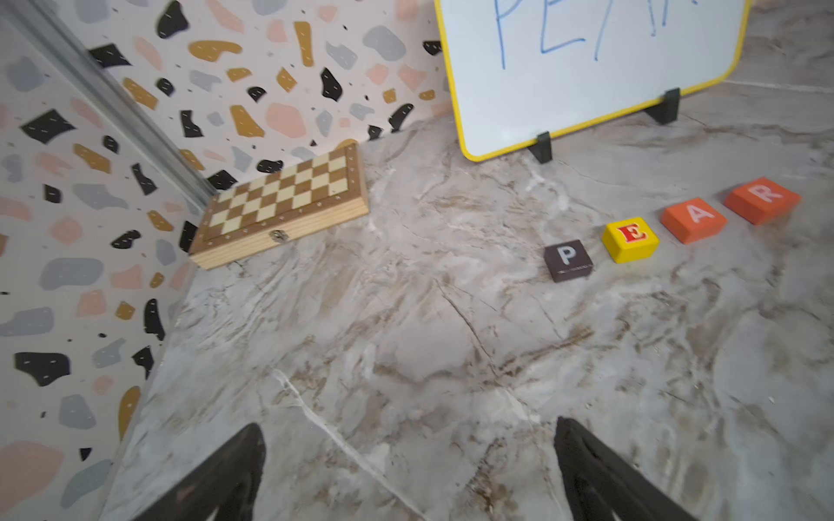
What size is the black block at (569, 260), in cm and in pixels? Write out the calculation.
Physical span ≈ 3.5 cm
Edges: (547, 265), (588, 256)
Apparent span = sqrt((588 - 547)^2 + (265 - 256)^2) = 42 px
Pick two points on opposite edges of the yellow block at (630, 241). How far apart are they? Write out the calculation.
Physical span ≈ 3.3 cm
Edges: (626, 220), (635, 260)
Apparent span = sqrt((635 - 626)^2 + (260 - 220)^2) = 41 px
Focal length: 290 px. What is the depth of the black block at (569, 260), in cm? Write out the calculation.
Depth = focal length * physical span / apparent span = 290 * 3.5 / 42 = 24.2 cm
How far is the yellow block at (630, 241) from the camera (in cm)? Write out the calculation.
Depth = focal length * physical span / apparent span = 290 * 3.3 / 41 = 23.3 cm
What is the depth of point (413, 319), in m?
0.275
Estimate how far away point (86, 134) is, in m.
0.387
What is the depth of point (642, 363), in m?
0.209
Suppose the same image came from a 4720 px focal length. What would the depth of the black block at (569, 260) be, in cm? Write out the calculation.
Depth = focal length * physical span / apparent span = 4720 * 3.5 / 42 = 393.3 cm
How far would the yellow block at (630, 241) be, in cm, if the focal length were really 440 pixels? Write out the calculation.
Depth = focal length * physical span / apparent span = 440 * 3.3 / 41 = 35.4 cm
